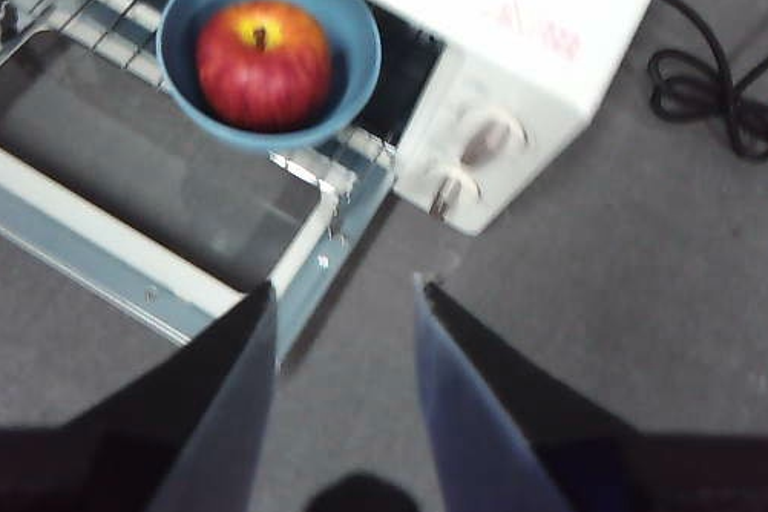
### Fingertips to the bowl at pixel <359, 83>, what's the distance?
A) 123 mm
B) 250 mm
C) 506 mm
D) 1026 mm
B

### I want to know how far the apple at pixel <265, 65> is from the camera.
A) 350 mm
B) 161 mm
C) 74 mm
D) 34 mm
A

### Which way to the apple at pixel <265, 65> from the tool tip, left or right?
A) left
B) right
A

